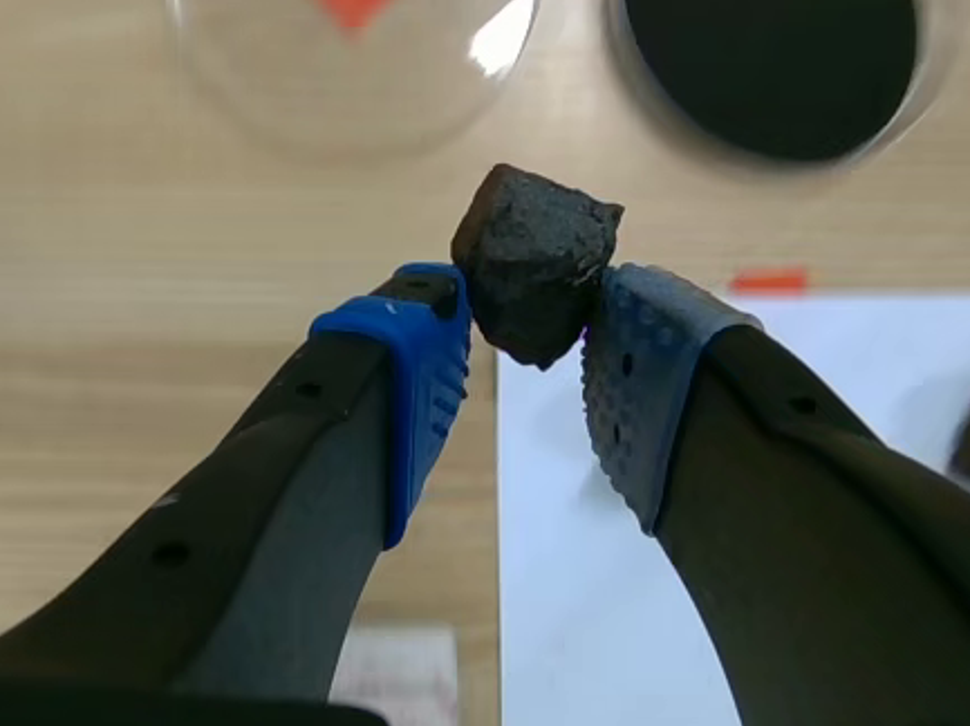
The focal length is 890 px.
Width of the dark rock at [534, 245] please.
Around 1.0 inches
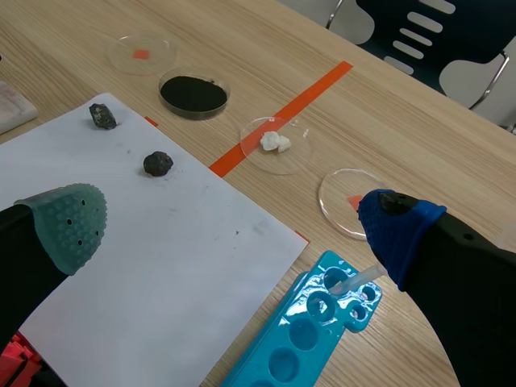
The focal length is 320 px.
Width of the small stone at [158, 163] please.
Around 0.9 inches
